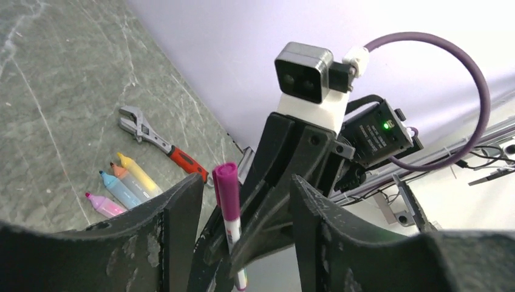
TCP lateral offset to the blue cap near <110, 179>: left 22.2cm
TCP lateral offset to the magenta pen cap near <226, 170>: left 1.0cm
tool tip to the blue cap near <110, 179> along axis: 13.4cm
